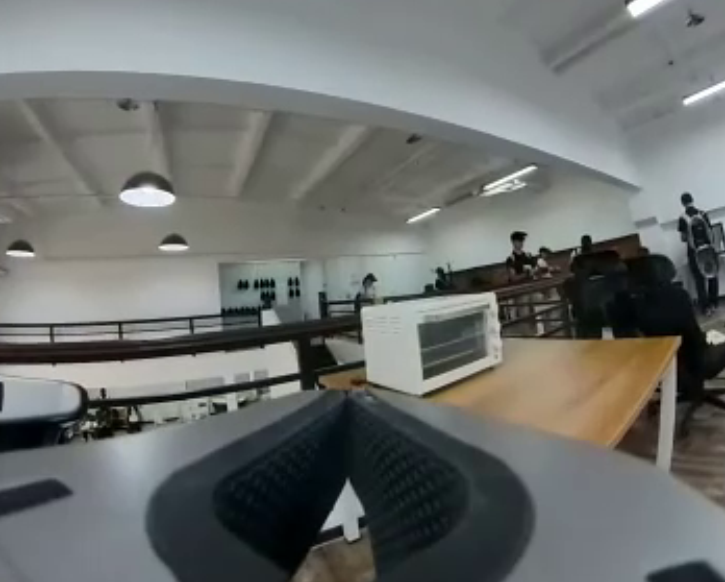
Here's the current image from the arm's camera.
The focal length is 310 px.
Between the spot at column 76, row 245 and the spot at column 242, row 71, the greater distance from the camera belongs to the spot at column 76, row 245.
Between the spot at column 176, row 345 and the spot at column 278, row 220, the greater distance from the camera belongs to the spot at column 278, row 220.
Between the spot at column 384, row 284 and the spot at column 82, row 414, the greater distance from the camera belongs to the spot at column 384, row 284.
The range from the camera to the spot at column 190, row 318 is 601 cm.
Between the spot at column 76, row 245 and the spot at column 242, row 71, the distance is 625 cm.
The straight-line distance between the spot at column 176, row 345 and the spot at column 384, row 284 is 589 cm.
